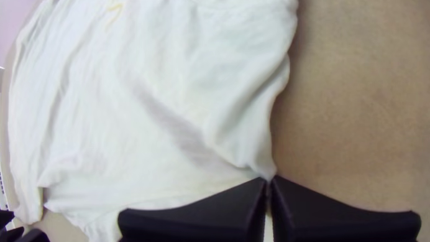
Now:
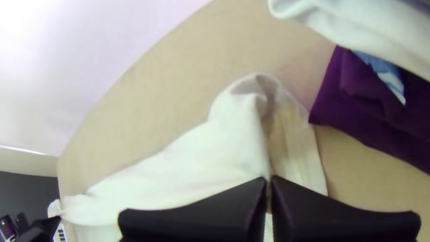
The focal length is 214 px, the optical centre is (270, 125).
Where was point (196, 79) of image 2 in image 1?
out of view
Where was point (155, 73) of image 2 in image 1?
out of view
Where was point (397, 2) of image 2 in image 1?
out of view
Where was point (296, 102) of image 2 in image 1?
out of view
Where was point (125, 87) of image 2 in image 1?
out of view
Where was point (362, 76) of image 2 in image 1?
out of view
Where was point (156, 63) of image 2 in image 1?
out of view
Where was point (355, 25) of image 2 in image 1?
out of view
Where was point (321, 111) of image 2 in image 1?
out of view
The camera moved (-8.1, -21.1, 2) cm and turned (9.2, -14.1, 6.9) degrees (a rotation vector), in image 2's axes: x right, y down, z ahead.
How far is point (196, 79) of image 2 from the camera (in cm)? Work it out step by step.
In image 1: out of view, so can't triangulate
Depth by eye ~ 22.5 cm
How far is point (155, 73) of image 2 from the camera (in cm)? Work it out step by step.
In image 1: out of view, so can't triangulate
Depth by eye ~ 25.6 cm
